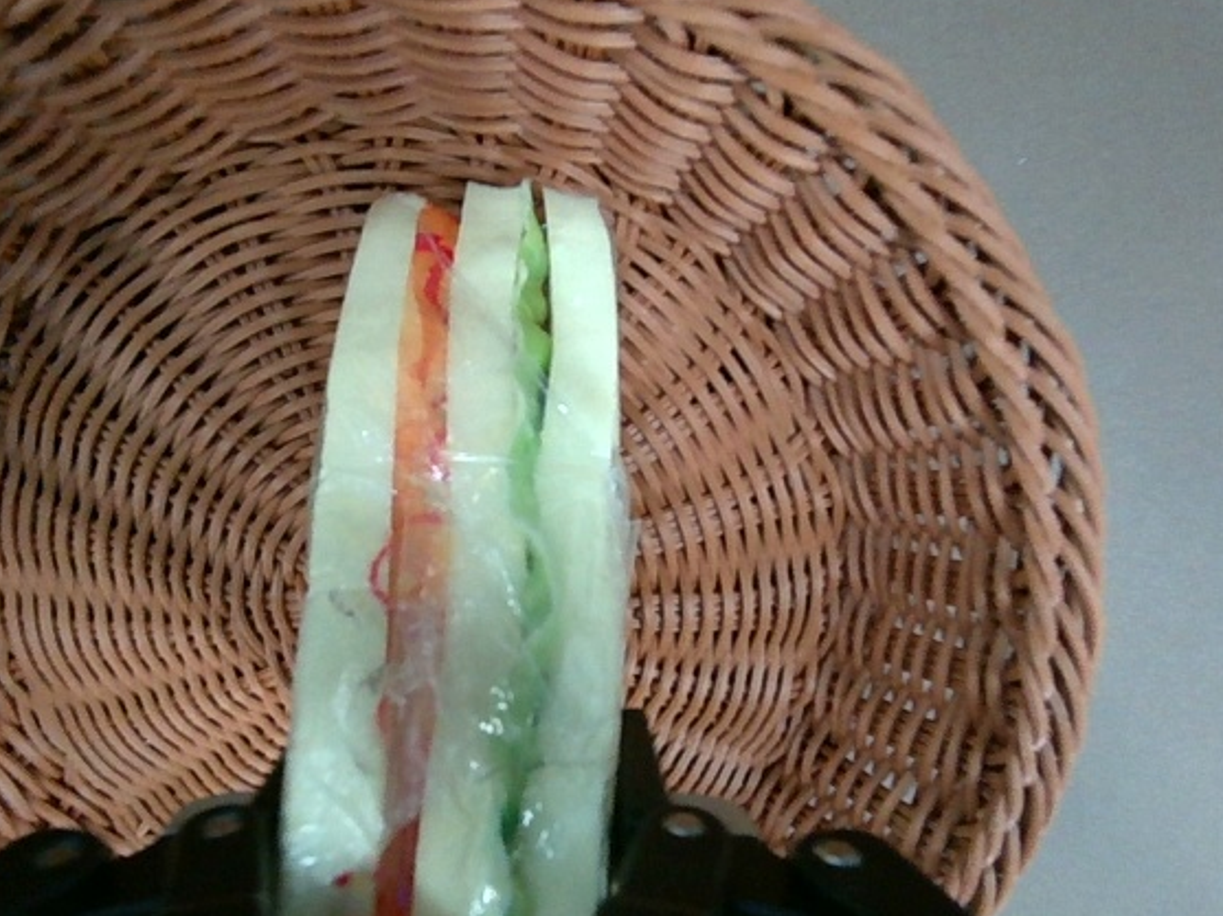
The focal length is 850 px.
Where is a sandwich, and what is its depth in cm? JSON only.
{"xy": [462, 486], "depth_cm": 13.7}
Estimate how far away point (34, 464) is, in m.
0.203
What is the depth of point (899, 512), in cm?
19.2
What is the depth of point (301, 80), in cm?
16.7
